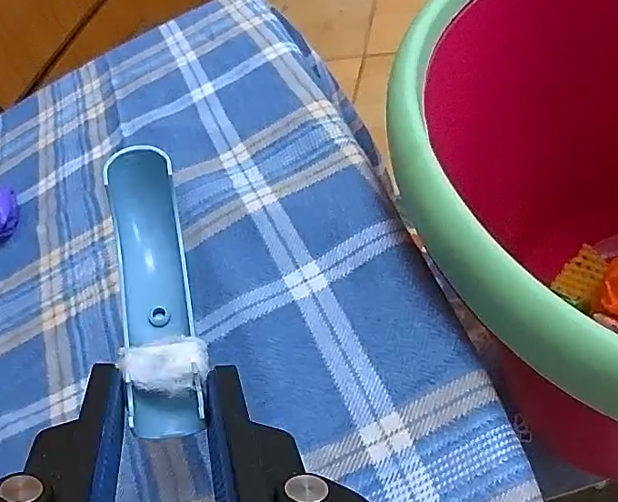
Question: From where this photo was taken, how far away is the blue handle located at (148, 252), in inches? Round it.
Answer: About 6 inches

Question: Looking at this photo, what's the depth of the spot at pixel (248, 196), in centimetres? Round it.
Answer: About 23 centimetres

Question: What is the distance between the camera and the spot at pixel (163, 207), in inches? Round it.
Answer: About 6 inches

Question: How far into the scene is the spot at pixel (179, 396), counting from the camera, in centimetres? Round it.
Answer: About 12 centimetres

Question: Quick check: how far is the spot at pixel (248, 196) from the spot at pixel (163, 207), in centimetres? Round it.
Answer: About 9 centimetres

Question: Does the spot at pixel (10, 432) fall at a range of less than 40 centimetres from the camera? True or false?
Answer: True

